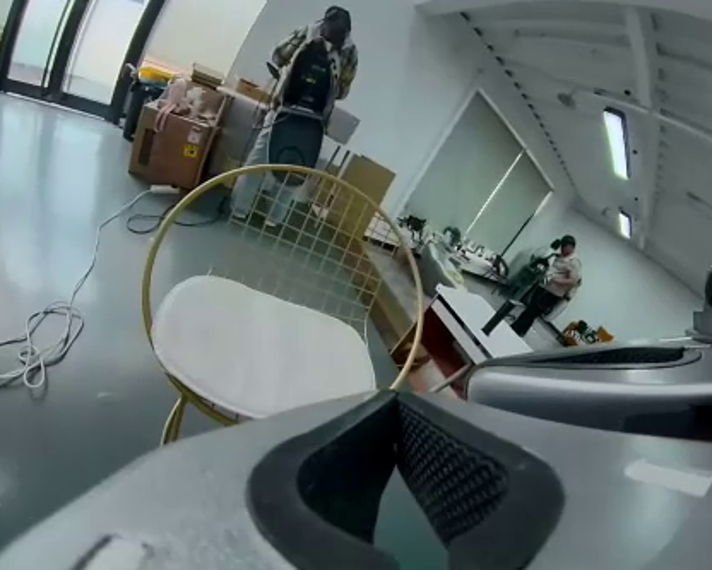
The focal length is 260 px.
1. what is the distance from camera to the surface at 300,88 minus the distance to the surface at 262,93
-0.42 m
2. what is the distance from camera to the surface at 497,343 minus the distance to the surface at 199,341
0.60 m
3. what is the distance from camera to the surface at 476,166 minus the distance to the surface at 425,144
0.53 m
